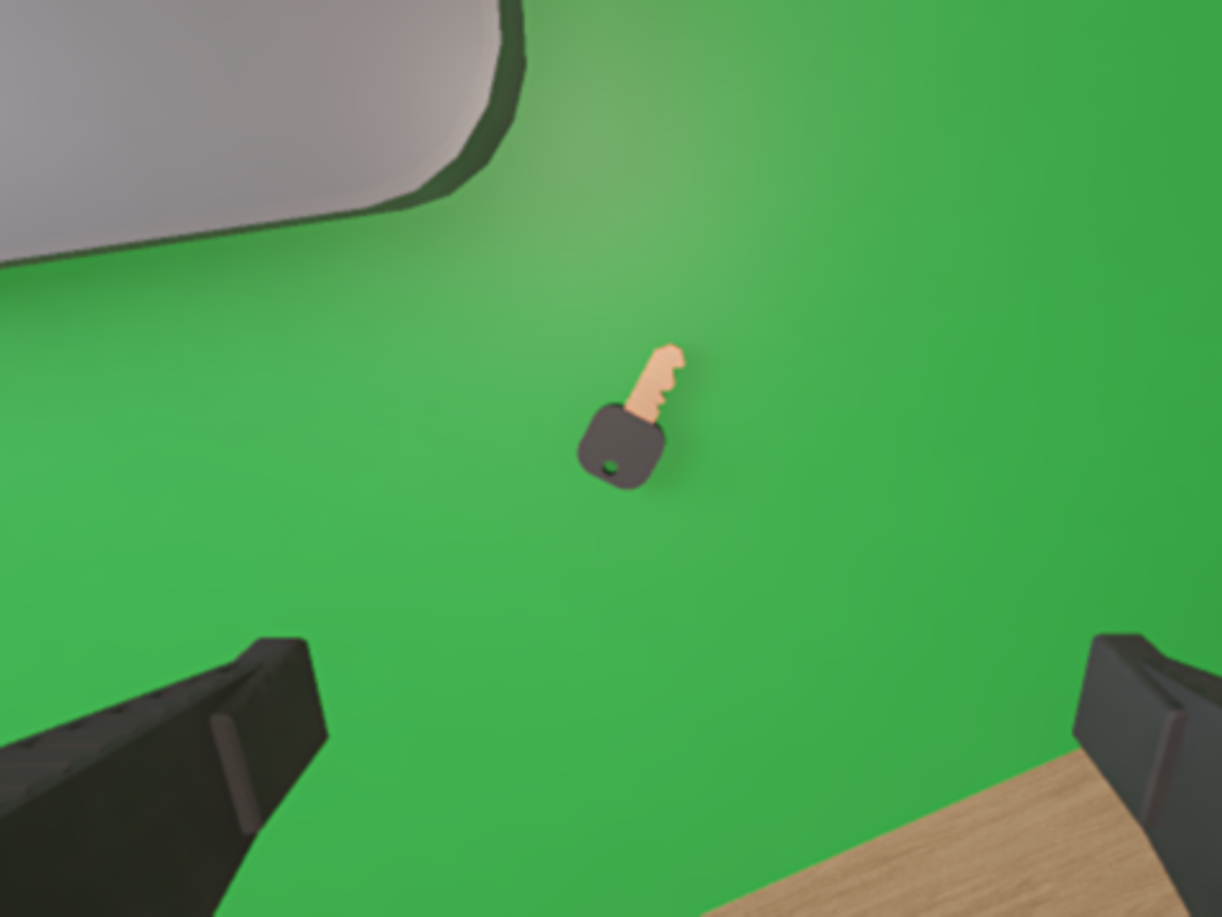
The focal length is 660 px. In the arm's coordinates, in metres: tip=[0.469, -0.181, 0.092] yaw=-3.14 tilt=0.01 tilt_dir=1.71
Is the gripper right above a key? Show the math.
Key: at (630, 429)
Spot straight below the gripper: (700, 466)
Error right in the picture ≈ -0.018 m
Error up in the picture ≈ 0.012 m
Picture right, in the arm's axes = (cos(yaw), sin(yaw)) = (cos(-3.14), sin(-3.14)) = (-1.000, -0.002)
Picture up, in the arm's axes = (-sin(yaw), cos(yaw)) = (0.002, -1.000)
Move = error right * picture right + error up * picture up = -0.018 * (-1.000, -0.002) + 0.012 * (0.002, -1.000) = (0.018, -0.012) m
Goal = tip + move = (0.469, -0.181) + (0.018, -0.012) = (0.487, -0.193) m
Distance to move = sqrt(0.018^2 + (-0.012)^2) = 0.022 m
Lined up (within 0.02 m)? 0.022 >= 0.02, so no
